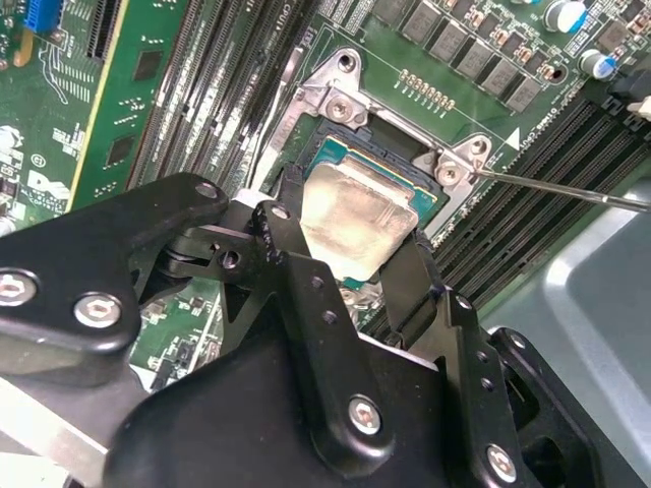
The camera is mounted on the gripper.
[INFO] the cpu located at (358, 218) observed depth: 6 in
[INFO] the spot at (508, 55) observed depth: 5 in
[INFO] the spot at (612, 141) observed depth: 6 in
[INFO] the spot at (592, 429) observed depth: 4 in
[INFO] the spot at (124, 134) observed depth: 5 in
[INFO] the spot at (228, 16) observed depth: 5 in
